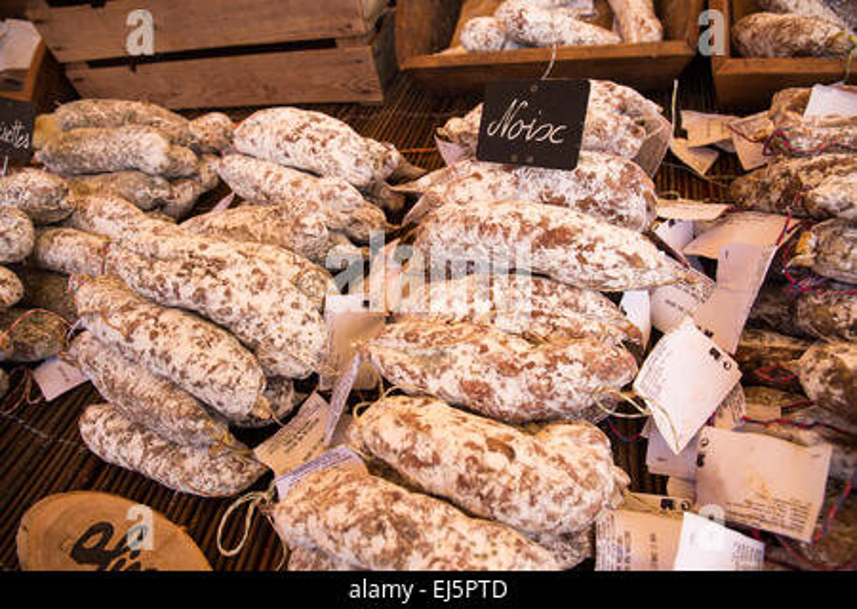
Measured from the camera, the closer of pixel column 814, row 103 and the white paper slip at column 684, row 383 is the white paper slip at column 684, row 383.
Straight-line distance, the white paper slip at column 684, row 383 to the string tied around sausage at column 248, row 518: twenty-nine centimetres.
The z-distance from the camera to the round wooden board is forty-two centimetres.
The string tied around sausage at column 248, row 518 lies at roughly forty centimetres from the camera.
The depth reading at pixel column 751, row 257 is forty-three centimetres.
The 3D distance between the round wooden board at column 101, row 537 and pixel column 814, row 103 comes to sixty-two centimetres.
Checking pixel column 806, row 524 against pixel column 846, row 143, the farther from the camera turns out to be pixel column 846, row 143.
